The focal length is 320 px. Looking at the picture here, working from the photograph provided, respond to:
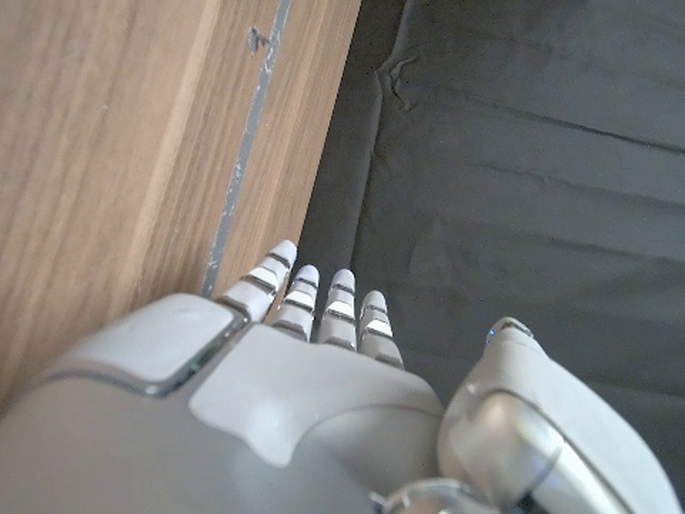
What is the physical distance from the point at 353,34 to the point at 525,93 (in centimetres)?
29.2

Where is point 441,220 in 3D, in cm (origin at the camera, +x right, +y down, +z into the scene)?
(16.0, -5.3, 49.5)

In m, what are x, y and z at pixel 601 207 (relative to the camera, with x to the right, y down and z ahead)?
(0.419, -0.073, 0.482)

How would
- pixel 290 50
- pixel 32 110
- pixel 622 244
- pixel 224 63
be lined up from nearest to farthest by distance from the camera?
pixel 32 110, pixel 224 63, pixel 290 50, pixel 622 244

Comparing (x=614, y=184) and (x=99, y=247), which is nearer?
(x=99, y=247)

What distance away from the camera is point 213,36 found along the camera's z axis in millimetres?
181

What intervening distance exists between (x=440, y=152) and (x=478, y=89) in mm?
114

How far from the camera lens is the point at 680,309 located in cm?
46.9

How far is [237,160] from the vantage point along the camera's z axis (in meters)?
0.242

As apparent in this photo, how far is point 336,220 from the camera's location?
1.652ft

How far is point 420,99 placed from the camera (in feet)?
1.669

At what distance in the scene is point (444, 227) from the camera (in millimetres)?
495

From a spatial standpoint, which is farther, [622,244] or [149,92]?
[622,244]

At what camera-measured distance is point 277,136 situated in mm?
306

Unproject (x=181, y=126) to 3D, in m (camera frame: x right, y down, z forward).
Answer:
(-0.082, -0.062, 0.173)

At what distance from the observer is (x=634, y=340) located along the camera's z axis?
47.1cm

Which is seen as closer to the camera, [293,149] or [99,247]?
[99,247]

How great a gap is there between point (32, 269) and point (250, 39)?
6.90 inches

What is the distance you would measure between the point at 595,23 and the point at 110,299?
722 mm

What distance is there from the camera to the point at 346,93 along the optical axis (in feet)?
1.693

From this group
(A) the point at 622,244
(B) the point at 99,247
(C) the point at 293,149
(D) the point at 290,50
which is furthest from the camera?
(A) the point at 622,244

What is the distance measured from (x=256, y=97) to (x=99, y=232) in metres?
0.153

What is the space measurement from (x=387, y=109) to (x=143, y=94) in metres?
0.428
